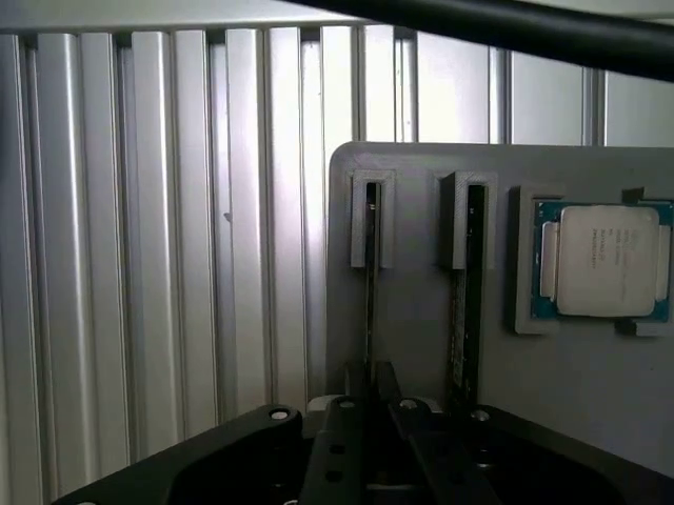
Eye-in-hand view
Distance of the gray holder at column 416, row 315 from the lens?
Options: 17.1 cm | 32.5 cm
17.1 cm
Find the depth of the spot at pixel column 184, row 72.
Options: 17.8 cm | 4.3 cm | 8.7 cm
17.8 cm
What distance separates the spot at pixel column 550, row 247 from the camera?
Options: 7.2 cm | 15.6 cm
15.6 cm
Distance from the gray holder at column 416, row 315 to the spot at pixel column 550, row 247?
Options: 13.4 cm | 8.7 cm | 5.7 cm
5.7 cm
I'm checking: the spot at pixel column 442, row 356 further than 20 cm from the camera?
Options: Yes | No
No
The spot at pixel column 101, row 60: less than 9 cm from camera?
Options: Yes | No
No
